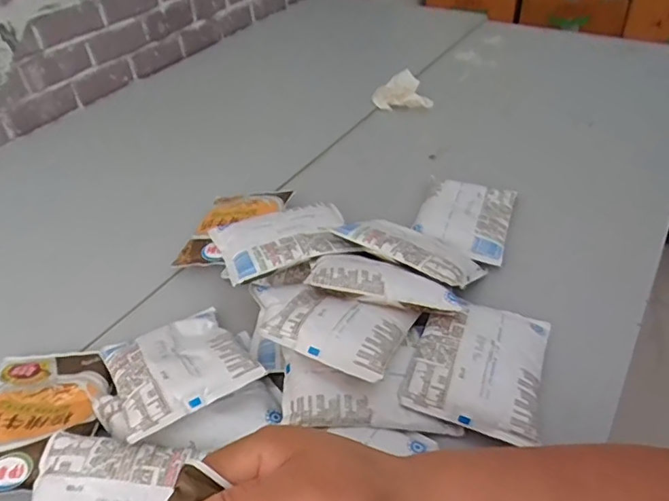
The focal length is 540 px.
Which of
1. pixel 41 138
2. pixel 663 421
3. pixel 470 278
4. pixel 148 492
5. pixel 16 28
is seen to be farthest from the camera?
pixel 663 421

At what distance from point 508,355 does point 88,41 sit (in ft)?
2.498

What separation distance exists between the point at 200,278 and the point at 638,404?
146.6 centimetres

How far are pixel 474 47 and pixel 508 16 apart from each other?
0.717 metres

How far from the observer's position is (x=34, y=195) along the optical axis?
2.671 ft

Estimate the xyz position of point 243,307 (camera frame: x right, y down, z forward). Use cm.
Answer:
(-8.3, 5.3, 49.5)

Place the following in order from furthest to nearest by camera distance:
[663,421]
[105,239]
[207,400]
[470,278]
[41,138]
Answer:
1. [663,421]
2. [105,239]
3. [41,138]
4. [470,278]
5. [207,400]

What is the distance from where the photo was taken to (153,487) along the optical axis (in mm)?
340

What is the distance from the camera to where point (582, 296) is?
1729 mm

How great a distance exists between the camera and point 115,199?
931 mm

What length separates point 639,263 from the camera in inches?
61.14

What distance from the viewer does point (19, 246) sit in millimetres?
810

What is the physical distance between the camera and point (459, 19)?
102.2 centimetres

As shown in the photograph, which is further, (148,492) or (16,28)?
(16,28)

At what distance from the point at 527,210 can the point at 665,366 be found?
0.592m

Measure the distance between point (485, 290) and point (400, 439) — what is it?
0.195 m

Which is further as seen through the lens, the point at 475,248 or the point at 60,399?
the point at 475,248

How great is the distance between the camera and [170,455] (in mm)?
356

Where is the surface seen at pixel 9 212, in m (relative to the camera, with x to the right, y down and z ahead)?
(-0.478, -0.056, 0.794)

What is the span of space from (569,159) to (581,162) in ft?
0.108

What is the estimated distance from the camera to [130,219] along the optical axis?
3.120 feet

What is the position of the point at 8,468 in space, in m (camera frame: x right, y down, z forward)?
(-0.218, 0.146, 0.360)

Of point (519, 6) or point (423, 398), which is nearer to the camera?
point (423, 398)
